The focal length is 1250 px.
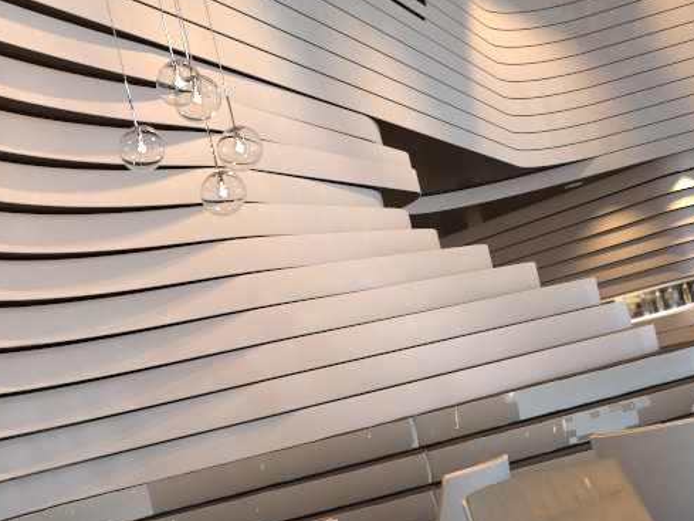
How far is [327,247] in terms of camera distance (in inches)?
272

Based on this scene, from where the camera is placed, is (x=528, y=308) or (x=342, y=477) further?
(x=528, y=308)

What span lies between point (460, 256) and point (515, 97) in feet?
19.7

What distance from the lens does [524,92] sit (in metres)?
13.5

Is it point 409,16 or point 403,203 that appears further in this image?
point 409,16

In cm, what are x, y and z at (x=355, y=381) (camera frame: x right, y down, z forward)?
(5, 62, 651)

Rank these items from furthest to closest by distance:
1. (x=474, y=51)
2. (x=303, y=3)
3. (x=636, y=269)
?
(x=636, y=269) → (x=474, y=51) → (x=303, y=3)

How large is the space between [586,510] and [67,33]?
2.97 m

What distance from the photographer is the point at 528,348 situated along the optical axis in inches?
286

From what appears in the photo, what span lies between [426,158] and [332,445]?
521 cm

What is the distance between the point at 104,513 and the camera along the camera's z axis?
228 inches

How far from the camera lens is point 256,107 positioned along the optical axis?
6.92 meters

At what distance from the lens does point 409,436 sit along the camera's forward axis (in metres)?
6.43

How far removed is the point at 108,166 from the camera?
5.69 metres

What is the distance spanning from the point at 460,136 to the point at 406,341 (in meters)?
4.49

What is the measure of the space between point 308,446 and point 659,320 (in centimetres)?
917

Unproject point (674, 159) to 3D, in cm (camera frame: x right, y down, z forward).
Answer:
(340, -101, 1379)

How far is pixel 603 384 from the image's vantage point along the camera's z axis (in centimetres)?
696

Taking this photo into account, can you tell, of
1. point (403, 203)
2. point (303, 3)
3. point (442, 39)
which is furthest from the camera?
point (442, 39)

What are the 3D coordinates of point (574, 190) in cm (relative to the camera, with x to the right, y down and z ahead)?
(254, -75, 1473)

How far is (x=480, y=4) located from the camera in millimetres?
13139

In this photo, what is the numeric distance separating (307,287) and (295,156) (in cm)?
93

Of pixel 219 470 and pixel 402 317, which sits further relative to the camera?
pixel 402 317
